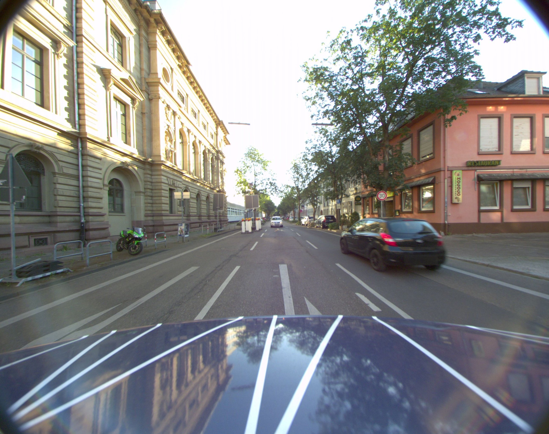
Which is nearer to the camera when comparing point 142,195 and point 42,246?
point 42,246

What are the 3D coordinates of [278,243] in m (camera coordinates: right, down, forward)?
(0.15, 1.49, 11.76)

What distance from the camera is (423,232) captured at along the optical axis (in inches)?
213

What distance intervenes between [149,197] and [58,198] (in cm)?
560

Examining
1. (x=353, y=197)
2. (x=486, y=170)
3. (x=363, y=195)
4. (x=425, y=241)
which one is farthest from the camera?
(x=353, y=197)

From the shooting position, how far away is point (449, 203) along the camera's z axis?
12.1 m

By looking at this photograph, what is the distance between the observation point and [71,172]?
951 cm

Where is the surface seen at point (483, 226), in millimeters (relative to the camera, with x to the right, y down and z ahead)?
(12991, 439, 12044)

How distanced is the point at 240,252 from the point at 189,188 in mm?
13999

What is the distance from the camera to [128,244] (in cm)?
805

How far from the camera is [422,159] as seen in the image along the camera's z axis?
45.1 ft

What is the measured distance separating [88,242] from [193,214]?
36.9ft

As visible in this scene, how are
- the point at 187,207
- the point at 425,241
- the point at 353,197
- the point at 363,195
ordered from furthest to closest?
1. the point at 353,197
2. the point at 363,195
3. the point at 187,207
4. the point at 425,241

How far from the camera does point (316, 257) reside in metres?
7.72

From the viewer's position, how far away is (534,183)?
1202 centimetres

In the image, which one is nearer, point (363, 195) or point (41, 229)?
point (41, 229)

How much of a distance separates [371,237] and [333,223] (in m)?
16.9

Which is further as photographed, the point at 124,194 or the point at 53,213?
the point at 124,194

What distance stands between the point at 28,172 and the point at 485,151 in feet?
79.4

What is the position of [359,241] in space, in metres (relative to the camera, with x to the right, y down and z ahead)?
(2.70, 0.73, 6.22)

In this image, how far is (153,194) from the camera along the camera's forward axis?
14688mm

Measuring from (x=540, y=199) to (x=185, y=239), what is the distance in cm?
2363

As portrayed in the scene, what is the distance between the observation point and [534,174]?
39.3 ft
